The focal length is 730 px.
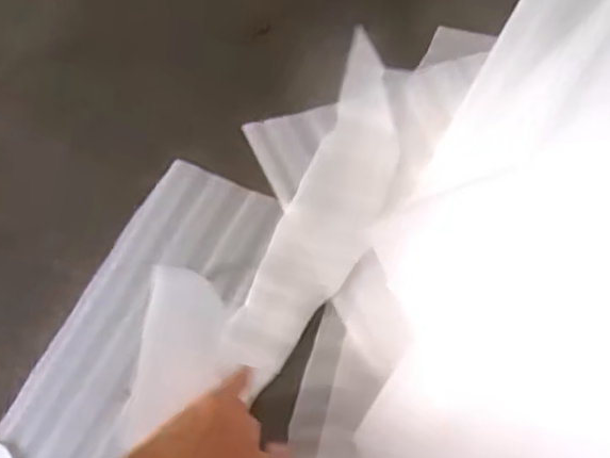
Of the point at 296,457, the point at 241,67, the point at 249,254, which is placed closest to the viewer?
the point at 296,457

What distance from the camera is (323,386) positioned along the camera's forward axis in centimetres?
55.8

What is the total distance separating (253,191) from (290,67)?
0.127 meters

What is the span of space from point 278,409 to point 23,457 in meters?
0.195

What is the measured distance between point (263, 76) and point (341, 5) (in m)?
0.098

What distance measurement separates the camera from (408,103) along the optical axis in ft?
1.983

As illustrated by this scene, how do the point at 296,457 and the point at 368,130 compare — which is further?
the point at 368,130

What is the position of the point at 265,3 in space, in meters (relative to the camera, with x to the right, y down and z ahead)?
(-0.037, -0.213, 0.689)

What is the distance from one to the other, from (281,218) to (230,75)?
0.154 m

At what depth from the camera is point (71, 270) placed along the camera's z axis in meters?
0.607

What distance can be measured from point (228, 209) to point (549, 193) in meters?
0.273

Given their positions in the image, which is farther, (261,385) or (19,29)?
(19,29)

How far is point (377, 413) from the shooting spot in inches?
18.49

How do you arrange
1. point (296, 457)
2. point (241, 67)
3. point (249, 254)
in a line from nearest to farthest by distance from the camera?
point (296, 457), point (249, 254), point (241, 67)

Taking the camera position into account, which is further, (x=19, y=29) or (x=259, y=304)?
(x=19, y=29)

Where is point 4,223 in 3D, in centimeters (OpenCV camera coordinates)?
(-25.8, -0.5, 63.0)

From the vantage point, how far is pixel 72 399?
0.570m

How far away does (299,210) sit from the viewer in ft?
1.990

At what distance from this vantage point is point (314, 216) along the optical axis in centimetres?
60.3

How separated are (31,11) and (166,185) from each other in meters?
0.232

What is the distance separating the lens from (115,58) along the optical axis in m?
0.669

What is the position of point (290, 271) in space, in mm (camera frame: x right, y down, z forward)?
(-12, 34, 591)

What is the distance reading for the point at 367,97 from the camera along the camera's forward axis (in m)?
0.603
